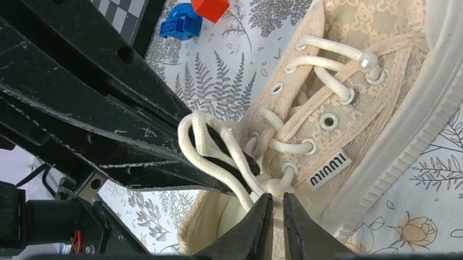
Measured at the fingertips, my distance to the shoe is 5 cm.
